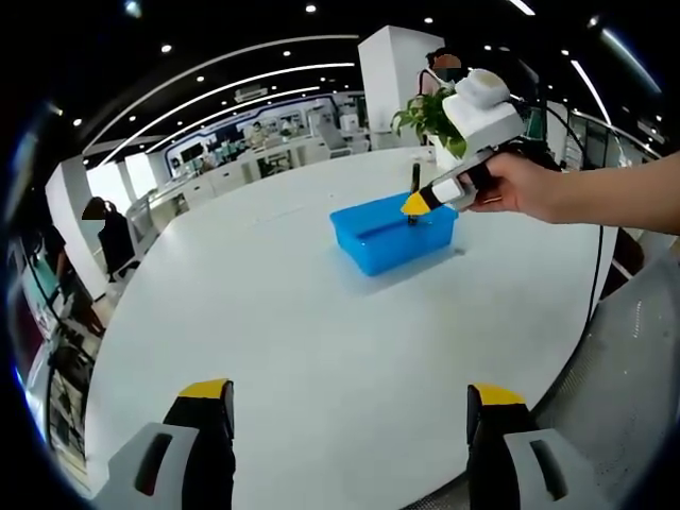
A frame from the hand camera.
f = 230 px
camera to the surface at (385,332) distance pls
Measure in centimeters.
22.7
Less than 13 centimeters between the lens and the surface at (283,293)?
No
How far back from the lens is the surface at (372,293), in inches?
10.7
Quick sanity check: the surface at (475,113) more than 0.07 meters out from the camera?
Yes
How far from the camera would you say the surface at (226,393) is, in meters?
0.086
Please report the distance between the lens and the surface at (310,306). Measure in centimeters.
27.1
